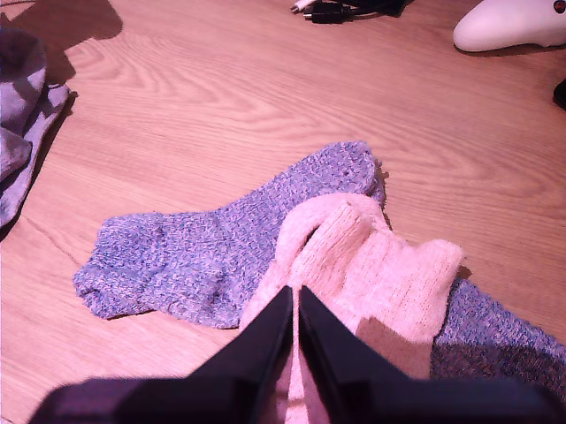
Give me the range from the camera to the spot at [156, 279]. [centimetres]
26.4 centimetres.
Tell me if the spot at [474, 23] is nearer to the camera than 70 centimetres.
Yes.
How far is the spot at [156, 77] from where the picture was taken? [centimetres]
37.6 centimetres.
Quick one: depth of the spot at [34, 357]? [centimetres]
26.7 centimetres.
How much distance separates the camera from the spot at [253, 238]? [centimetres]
28.9 centimetres.
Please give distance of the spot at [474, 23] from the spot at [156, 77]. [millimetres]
287 millimetres.
